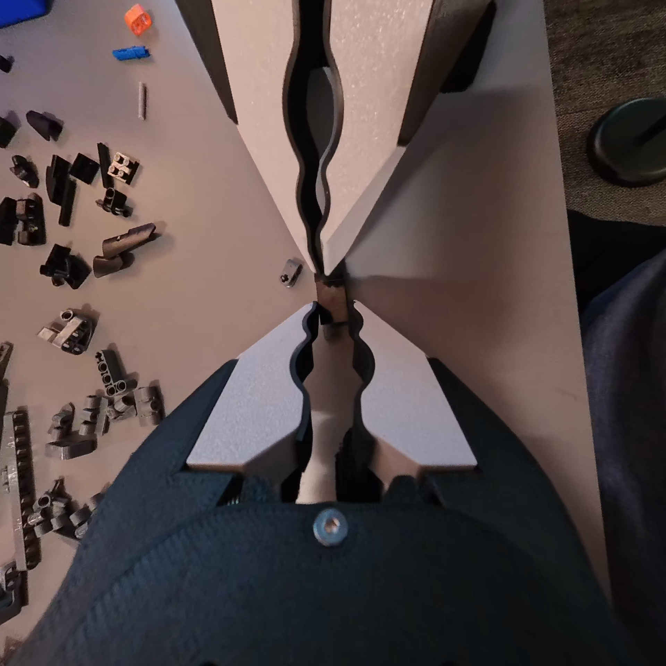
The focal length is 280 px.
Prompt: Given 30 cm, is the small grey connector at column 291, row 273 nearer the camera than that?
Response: yep

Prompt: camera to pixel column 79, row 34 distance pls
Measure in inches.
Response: 7.8 in

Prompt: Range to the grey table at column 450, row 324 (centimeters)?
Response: 15.0 cm

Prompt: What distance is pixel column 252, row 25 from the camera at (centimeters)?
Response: 7.8 cm

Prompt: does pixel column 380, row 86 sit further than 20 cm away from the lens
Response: nope

